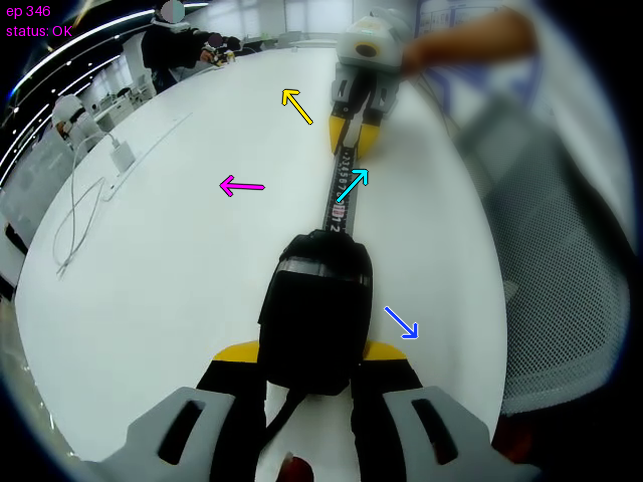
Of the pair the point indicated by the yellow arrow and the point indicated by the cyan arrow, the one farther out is the point indicated by the yellow arrow.
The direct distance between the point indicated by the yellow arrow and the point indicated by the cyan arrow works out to 35.5 cm.
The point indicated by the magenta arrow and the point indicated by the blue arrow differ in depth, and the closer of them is the point indicated by the blue arrow.
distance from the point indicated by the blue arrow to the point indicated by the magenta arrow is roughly 26.1 cm
